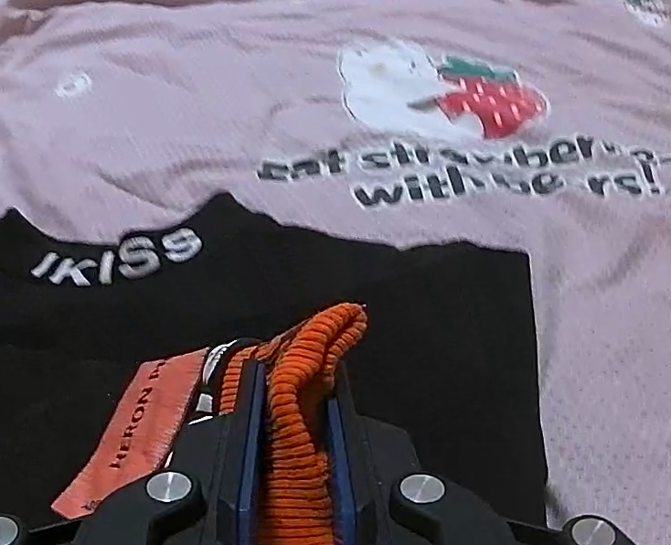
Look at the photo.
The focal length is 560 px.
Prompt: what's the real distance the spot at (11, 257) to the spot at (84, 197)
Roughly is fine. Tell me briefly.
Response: Close to 7 cm.

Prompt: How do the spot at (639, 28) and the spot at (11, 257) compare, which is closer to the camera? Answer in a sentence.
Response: The spot at (11, 257) is closer.

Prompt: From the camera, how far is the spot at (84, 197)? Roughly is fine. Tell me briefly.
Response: Looks like 32 cm.

